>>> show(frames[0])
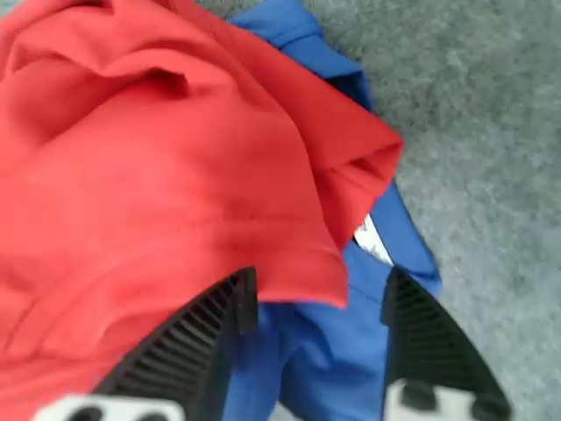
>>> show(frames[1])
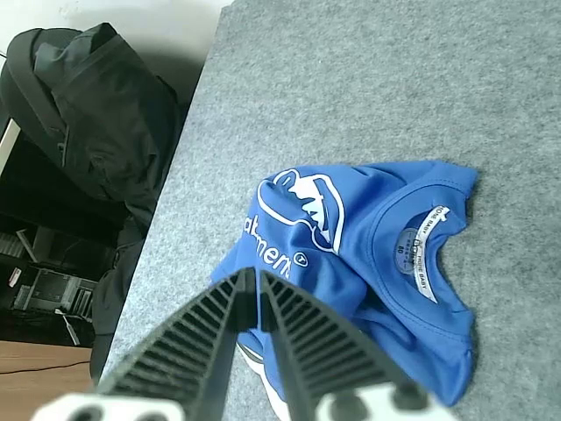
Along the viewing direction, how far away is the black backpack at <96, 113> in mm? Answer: 522
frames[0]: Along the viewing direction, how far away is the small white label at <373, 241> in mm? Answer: 187
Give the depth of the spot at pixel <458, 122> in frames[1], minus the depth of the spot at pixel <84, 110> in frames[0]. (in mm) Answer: 218
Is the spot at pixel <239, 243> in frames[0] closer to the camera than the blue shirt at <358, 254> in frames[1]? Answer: Yes.
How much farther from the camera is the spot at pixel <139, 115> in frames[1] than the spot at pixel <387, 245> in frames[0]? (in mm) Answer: 332
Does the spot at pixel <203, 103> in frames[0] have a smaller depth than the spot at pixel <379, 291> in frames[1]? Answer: Yes.
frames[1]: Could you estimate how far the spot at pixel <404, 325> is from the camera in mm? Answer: 300
